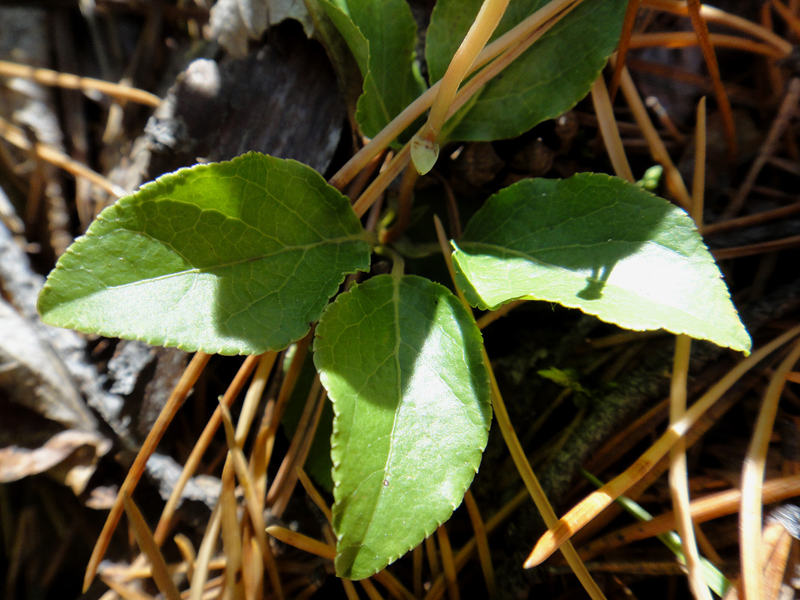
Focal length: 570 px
1. will need to grip the green leaf at pixel (211, 258), how wide is it
Answer in inches.
Roughly 0.7 in.
2. what is distance of the piece of bark at pixel (245, 112) to the camera
Answer in inches.
Its depth is about 2.7 in.
3. What length does the green leaf at pixel (211, 258) have, in inches?
Looks like 1.2 in.
